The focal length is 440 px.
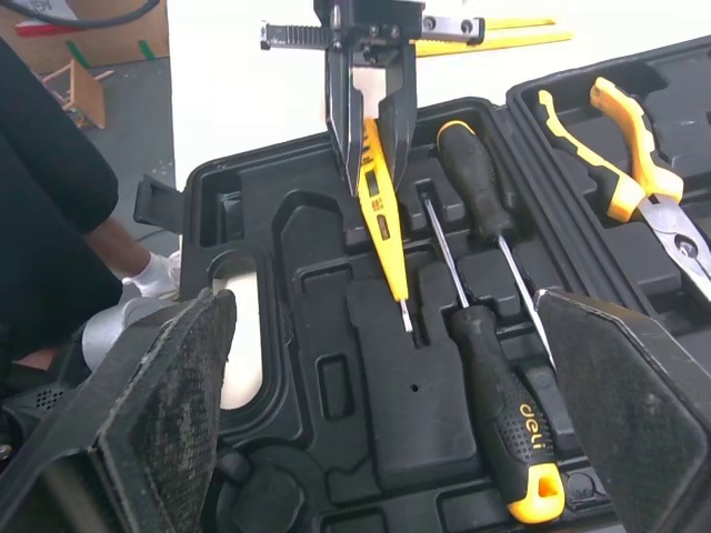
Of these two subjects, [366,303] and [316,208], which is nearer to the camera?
[366,303]

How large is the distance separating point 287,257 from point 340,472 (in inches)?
4.42

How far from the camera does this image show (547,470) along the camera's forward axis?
160 millimetres

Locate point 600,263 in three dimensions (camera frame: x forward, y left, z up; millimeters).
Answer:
(197, -111, 3)

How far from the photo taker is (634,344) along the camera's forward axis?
67mm

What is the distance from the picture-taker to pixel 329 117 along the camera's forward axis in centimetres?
22.5

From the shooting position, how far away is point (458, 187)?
0.241m

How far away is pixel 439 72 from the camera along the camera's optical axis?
12.95 inches

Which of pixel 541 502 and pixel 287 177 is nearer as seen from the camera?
pixel 541 502

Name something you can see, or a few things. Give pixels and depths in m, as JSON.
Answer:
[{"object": "orange cap", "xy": [539, 496], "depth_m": 0.158}]

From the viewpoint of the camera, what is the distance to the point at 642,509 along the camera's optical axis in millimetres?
66

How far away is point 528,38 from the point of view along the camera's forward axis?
0.332 metres

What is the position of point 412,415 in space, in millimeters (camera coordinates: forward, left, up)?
(182, -24, -61)

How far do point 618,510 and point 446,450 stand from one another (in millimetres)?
108

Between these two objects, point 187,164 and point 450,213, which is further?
point 187,164

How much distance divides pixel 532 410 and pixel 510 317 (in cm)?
4.3

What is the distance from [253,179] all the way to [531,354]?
0.186 meters

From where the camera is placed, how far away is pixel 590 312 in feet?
0.259
